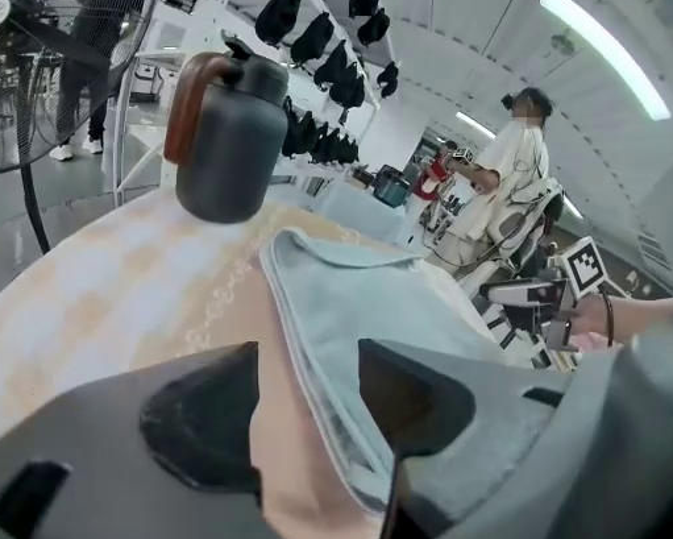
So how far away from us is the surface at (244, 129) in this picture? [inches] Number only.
6.8
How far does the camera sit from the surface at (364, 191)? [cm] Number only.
151.5
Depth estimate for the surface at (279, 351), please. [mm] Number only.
163
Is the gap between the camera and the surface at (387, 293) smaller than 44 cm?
yep
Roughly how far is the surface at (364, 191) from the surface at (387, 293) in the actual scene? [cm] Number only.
137.1
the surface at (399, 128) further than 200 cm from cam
yep
